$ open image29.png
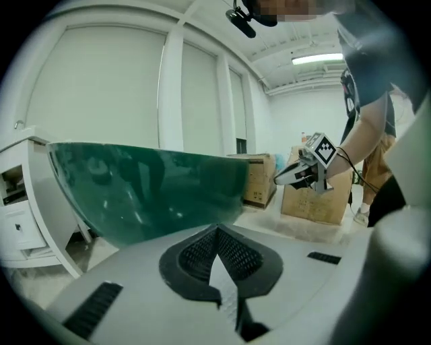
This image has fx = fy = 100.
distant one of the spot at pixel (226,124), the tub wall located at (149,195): spot at pixel (226,124)
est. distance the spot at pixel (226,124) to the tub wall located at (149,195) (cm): 157.9
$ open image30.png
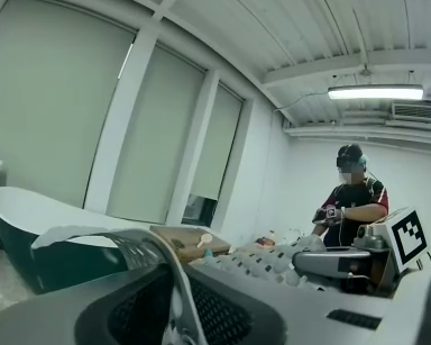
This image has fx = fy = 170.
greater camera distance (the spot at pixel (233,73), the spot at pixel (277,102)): spot at pixel (277,102)
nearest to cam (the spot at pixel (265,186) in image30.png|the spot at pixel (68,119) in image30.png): spot at pixel (68,119) in image30.png
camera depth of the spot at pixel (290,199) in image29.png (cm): 74.1
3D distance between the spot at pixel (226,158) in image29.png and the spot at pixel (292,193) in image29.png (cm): 67.9
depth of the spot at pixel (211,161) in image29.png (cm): 41.1
